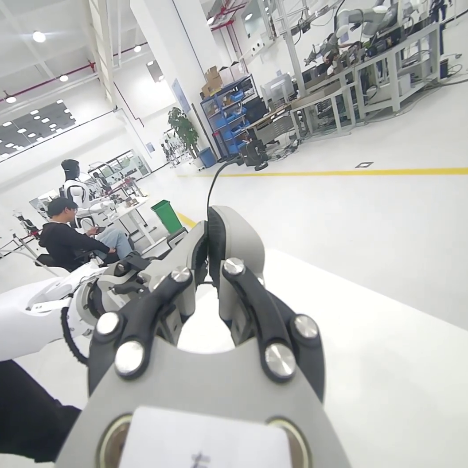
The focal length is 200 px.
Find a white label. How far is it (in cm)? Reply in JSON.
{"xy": [163, 438], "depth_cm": 4.4}
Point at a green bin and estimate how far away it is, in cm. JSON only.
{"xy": [163, 208], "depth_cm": 258.1}
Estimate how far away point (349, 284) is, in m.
0.403
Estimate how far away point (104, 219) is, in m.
2.722
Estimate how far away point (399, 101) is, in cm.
269.0
